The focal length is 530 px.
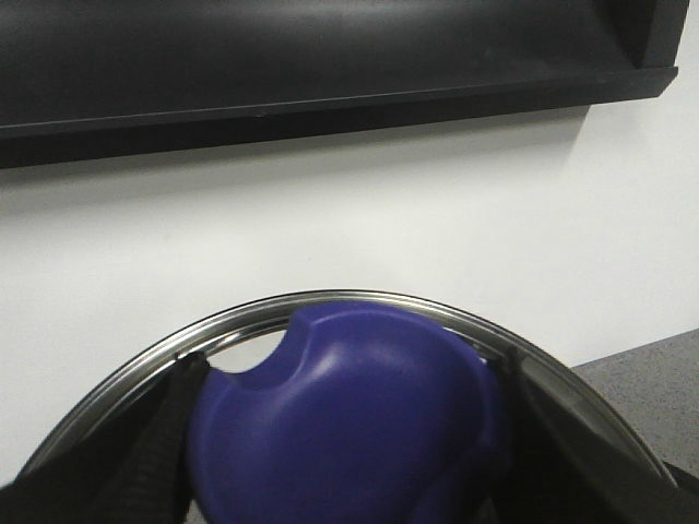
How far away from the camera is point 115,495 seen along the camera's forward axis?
6.3 centimetres

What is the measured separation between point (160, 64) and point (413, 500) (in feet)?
0.913

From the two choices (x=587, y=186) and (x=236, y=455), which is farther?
(x=587, y=186)

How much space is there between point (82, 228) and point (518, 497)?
34.9 cm

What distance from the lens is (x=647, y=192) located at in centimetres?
55.2

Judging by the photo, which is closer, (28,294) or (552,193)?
(28,294)

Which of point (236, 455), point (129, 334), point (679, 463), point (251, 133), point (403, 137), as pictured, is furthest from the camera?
point (679, 463)

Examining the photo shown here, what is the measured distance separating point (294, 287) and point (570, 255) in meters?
0.288

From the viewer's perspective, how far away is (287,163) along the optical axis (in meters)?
0.404

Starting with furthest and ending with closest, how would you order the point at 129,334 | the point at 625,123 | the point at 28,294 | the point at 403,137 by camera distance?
the point at 625,123 > the point at 403,137 > the point at 129,334 > the point at 28,294

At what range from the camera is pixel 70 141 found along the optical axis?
0.282 meters

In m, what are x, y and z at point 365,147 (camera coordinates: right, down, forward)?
(0.012, -0.071, 0.424)

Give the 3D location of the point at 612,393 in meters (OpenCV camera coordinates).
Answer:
(0.270, 0.161, 0.557)

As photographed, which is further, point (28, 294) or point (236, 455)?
point (28, 294)

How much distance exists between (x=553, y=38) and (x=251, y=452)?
39.6cm

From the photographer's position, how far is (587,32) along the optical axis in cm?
41.0

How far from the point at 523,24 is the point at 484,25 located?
3.4 centimetres

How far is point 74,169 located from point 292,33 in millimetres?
165

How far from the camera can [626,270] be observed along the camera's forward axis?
577 millimetres

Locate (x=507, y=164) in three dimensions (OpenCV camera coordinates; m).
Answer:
(0.141, -0.066, 0.481)

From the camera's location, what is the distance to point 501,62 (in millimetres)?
380

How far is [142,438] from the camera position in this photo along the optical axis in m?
0.074

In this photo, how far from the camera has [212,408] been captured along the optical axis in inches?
3.59
